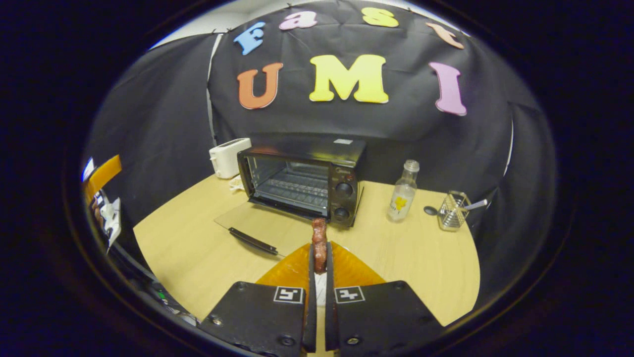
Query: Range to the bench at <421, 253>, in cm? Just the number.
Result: 30.2
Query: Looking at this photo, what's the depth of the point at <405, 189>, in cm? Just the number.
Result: 37.4
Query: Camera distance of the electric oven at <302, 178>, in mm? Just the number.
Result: 584
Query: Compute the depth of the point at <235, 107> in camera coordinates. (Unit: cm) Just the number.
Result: 77.9
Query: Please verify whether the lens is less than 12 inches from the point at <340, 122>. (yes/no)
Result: No.
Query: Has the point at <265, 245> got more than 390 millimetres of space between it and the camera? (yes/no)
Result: No.
